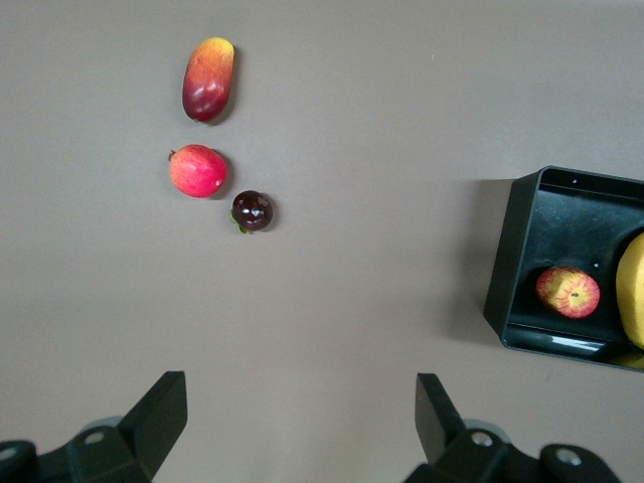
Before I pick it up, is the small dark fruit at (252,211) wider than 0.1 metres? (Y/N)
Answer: N
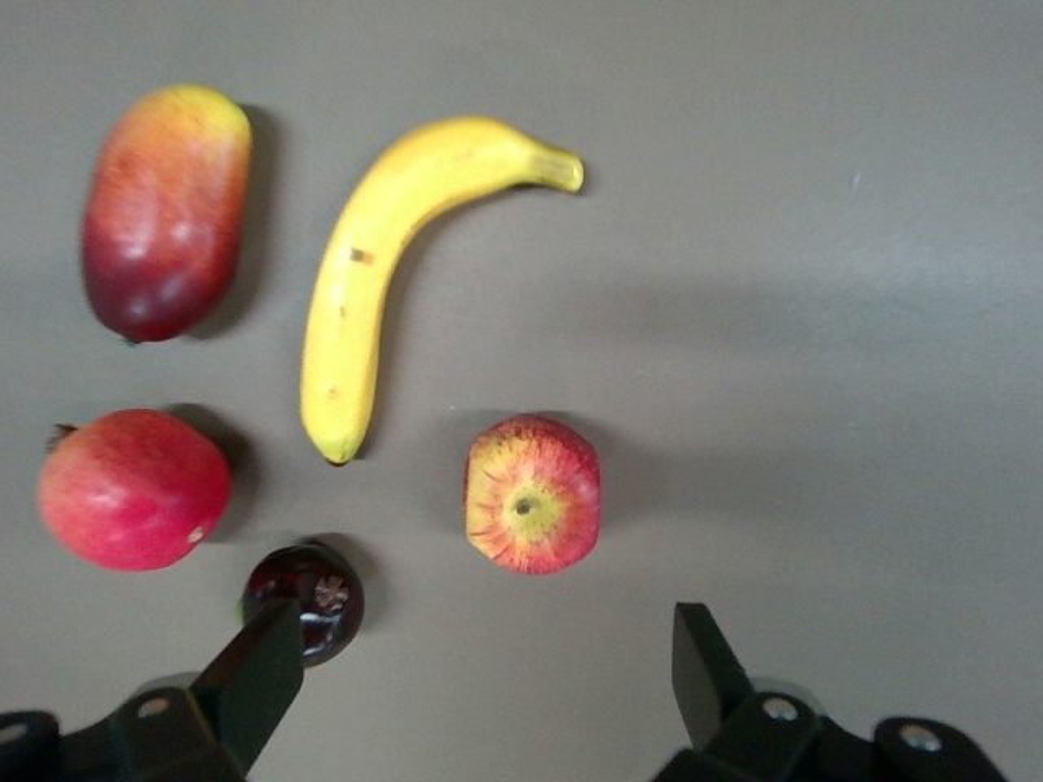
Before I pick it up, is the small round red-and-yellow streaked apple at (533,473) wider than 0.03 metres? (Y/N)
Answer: Y
